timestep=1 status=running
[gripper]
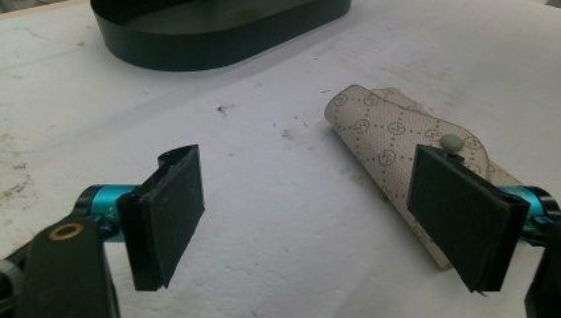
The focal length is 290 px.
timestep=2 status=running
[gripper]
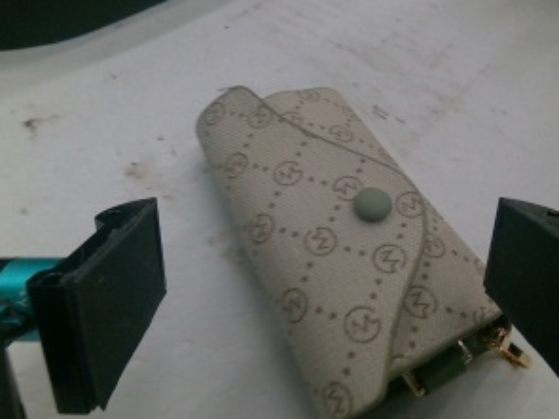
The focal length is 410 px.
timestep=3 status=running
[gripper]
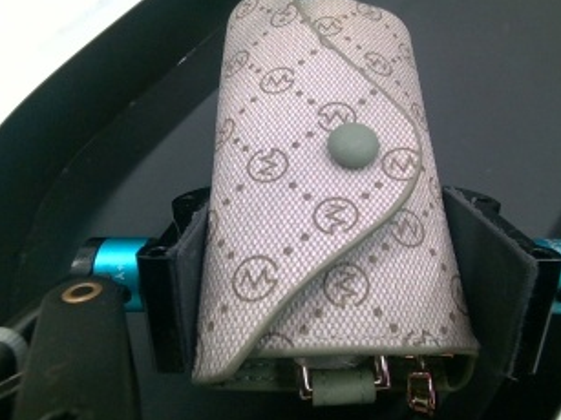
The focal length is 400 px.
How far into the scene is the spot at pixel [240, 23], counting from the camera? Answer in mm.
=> 107
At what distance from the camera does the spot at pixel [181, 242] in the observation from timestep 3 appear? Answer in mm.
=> 77
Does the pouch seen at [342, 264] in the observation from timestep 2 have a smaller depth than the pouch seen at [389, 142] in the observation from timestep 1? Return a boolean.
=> True
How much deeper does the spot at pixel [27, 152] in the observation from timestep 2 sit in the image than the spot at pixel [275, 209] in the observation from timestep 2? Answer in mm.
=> 40
